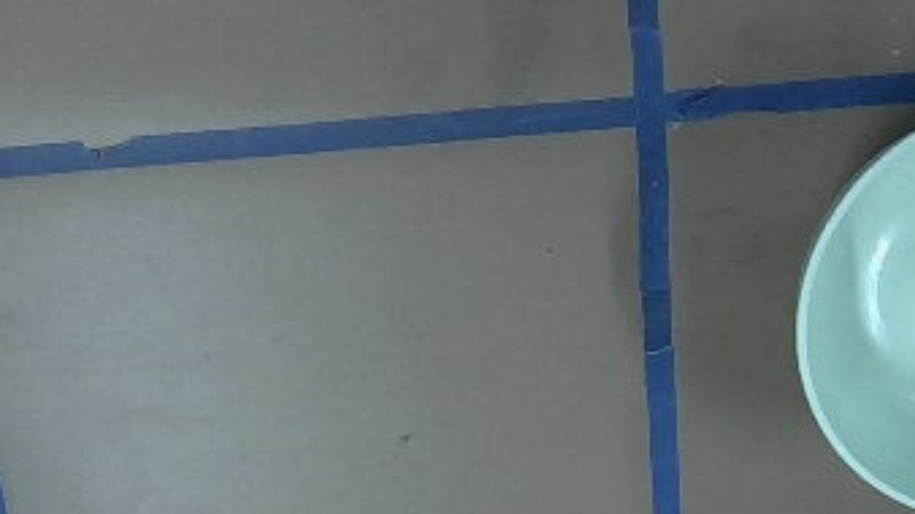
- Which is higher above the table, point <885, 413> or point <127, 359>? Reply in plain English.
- It's point <885, 413>.
